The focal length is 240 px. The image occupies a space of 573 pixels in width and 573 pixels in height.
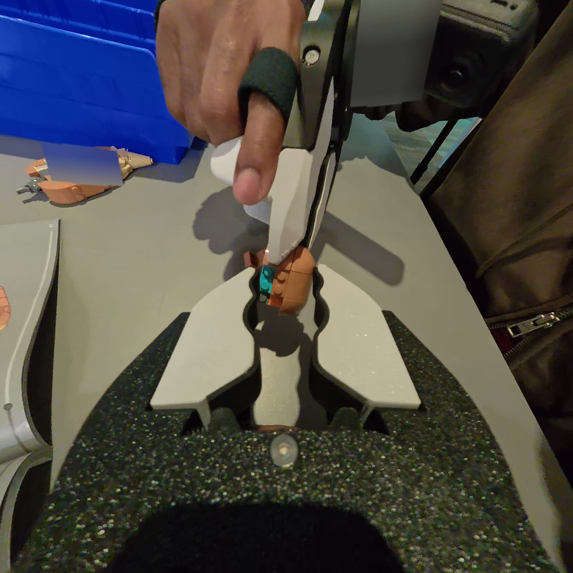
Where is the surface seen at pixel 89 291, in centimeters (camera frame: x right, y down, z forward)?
(-14.8, 0.3, 18.1)

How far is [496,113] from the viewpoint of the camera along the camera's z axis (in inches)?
9.22

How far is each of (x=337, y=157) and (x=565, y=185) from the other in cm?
17.7

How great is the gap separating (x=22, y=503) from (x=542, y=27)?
477mm

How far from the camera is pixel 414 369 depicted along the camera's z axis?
0.071 metres

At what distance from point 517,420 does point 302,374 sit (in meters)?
0.170

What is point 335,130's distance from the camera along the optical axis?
0.160 m

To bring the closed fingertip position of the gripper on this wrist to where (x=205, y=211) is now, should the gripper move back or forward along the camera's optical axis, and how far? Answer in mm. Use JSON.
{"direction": "forward", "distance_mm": 102}

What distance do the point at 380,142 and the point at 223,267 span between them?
355 mm

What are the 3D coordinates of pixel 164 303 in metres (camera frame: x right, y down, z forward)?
(-0.095, 0.014, 0.186)

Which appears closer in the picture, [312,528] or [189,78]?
[312,528]

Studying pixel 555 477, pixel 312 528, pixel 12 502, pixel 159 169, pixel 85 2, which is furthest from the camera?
pixel 85 2

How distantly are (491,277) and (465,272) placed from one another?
2.9 centimetres

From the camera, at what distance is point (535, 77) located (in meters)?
0.204

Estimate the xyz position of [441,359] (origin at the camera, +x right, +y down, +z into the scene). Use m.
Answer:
(0.129, 0.061, 0.201)

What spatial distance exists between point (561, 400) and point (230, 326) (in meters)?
0.279

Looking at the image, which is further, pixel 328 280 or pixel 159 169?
pixel 159 169

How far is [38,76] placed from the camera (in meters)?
0.203

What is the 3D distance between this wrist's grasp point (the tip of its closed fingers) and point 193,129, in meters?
0.107

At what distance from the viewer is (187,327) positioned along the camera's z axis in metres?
0.086

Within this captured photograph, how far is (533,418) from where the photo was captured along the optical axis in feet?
0.613

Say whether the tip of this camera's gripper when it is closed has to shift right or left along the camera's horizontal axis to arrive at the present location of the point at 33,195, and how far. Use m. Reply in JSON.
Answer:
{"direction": "left", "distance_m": 0.230}

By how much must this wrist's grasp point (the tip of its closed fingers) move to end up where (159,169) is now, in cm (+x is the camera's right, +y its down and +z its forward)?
(-14.1, -12.2, 12.4)

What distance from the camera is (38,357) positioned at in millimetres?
153

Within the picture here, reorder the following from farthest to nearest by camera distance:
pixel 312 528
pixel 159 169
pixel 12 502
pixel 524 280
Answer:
pixel 159 169
pixel 524 280
pixel 12 502
pixel 312 528

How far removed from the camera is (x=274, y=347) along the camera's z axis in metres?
0.183
